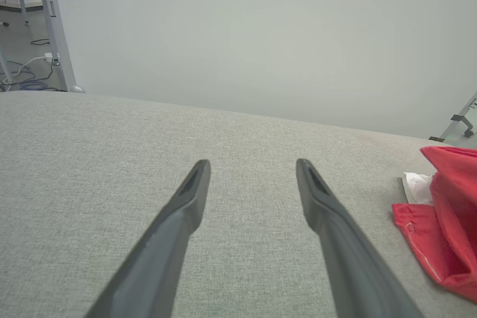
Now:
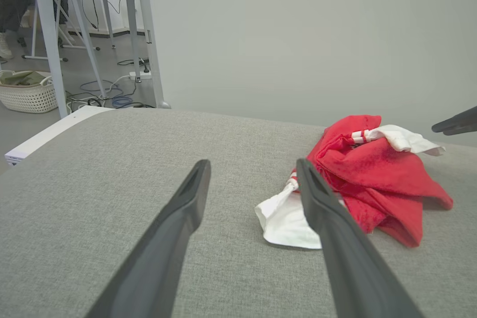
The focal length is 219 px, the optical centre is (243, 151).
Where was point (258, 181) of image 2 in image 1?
[155, 169]
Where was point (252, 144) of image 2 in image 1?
[159, 130]
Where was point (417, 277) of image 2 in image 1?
[302, 252]
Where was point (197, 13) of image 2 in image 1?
out of view
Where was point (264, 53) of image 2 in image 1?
[187, 37]
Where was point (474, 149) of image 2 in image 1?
[374, 135]
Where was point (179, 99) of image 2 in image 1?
[95, 83]
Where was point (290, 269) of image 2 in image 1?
hidden
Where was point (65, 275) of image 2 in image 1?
out of view
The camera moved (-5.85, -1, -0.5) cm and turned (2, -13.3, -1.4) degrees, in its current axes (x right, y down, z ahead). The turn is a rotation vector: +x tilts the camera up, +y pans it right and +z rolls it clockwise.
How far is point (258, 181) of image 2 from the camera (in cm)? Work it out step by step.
In image 1: (155, 169)
Lens distortion: small
Corrected for the turn = (155, 169) rotated by (-2, 13.3, 1.4) degrees = (209, 174)
Disparity in x = 209 - 258 = -49 px
Pixels from centre = 209 - 243 = -34 px
Depth = (focal length * move right - pixels from centre * move ahead) / disparity = (219 * (-5.85) - (-34) * (-0.5)) / (-49) = (-1281.15 - 17) / (-49) = -1298.15 / (-49) = 26.5 cm
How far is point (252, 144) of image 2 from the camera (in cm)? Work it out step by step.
In image 1: (159, 130)
Lens distortion: small
Corrected for the turn = (159, 130) rotated by (-2, 13.3, 1.4) degrees = (214, 137)
Disparity in x = 214 - 252 = -38 px
Pixels from centre = 214 - 243 = -29 px
Depth = (focal length * move right - pixels from centre * move ahead) / disparity = (219 * (-5.85) - (-29) * (-0.5)) / (-38) = (-1281.15 - 14.5) / (-38) = -1295.65 / (-38) = 34.1 cm
